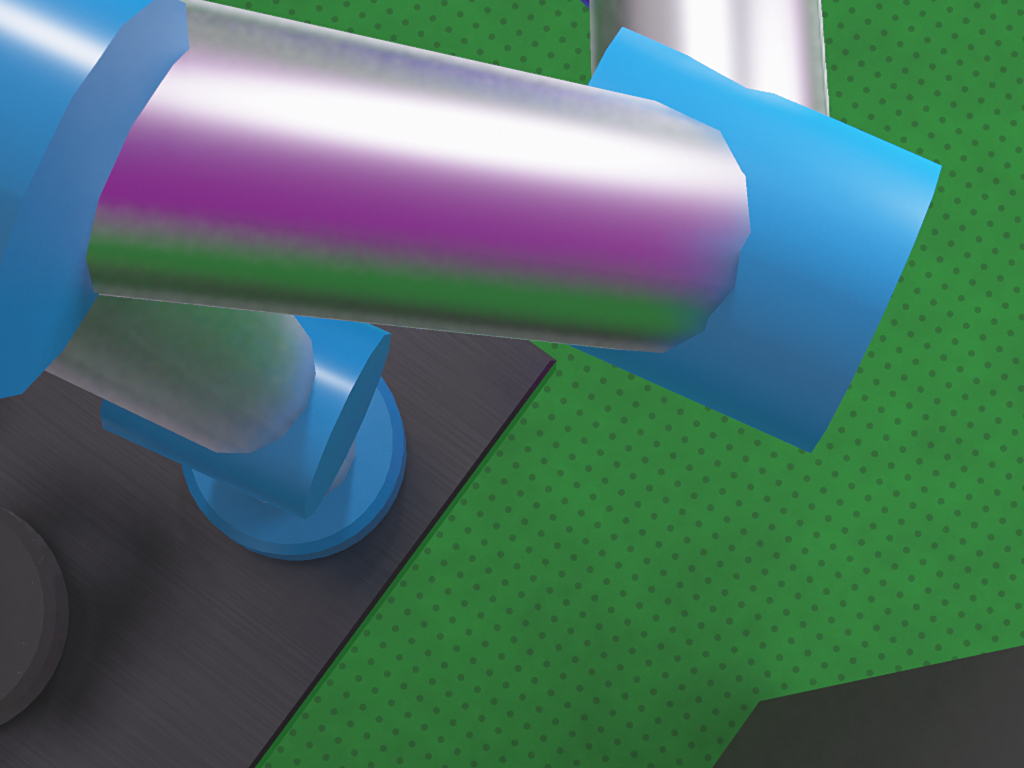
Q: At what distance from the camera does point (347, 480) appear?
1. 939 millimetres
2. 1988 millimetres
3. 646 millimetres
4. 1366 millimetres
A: 1
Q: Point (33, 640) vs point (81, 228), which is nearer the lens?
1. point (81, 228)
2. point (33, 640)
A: 1
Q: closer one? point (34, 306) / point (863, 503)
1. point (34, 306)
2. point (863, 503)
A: 1
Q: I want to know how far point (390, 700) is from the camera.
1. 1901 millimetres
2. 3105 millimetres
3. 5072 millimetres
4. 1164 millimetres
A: 1
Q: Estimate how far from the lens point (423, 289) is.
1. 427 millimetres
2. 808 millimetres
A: 1
